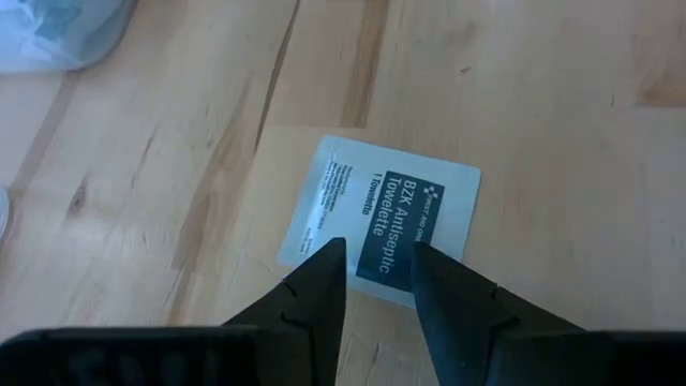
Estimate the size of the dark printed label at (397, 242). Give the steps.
Real size ≈ 3.7 cm
Opposite edges: (384, 285), (417, 178)
Size in pixels = √((417 − 384)² + (285 − 178)²) = 112 px
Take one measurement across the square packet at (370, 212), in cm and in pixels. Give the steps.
Real size ≈ 5.9 cm
Opposite edges: (303, 190), (464, 245)
Size in pixels = √((464 − 303)² + (245 − 190)²) = 170 px
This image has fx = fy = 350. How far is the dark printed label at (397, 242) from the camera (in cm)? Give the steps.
Depth = focal length × real size / size in pixels = 350 × 3.7 / 112 = 11.6 cm
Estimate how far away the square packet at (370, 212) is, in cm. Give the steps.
Depth = focal length × real size / size in pixels = 350 × 5.9 / 170 = 12.1 cm
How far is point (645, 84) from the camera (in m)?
0.11
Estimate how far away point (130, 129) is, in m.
0.16
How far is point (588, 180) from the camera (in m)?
0.10
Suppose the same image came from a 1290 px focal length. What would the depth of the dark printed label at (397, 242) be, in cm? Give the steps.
Depth = focal length × real size / size in pixels = 1290 × 3.7 / 112 = 42.6 cm
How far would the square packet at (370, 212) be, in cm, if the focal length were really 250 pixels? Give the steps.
Depth = focal length × real size / size in pixels = 250 × 5.9 / 170 = 8.7 cm
